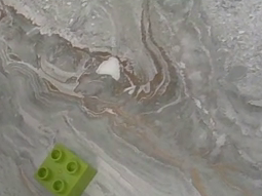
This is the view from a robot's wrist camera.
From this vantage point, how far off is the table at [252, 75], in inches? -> Around 11.0 in
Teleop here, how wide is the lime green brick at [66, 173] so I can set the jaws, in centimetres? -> Around 3.6 cm
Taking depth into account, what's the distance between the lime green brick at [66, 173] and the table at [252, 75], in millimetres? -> Around 148 mm
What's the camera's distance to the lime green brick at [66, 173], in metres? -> Around 0.284 m
